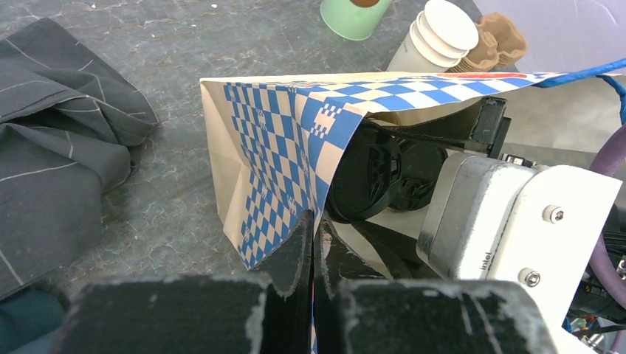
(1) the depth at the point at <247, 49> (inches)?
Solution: 18.7 in
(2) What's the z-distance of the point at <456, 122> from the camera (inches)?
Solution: 7.1 in
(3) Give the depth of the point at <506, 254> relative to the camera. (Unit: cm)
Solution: 8.8 cm
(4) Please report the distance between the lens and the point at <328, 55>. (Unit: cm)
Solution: 52.9 cm
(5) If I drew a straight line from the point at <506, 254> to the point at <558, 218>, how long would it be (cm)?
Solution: 1.8 cm
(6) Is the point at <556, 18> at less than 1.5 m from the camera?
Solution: yep
